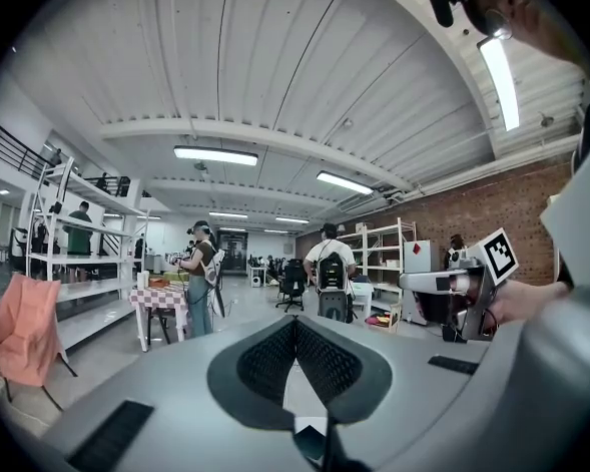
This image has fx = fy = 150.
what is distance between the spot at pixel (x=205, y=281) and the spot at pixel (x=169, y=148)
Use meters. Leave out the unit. 2.29
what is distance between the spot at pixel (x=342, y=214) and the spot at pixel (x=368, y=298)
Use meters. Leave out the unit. 3.66
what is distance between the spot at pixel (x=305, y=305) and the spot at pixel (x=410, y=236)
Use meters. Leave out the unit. 2.96
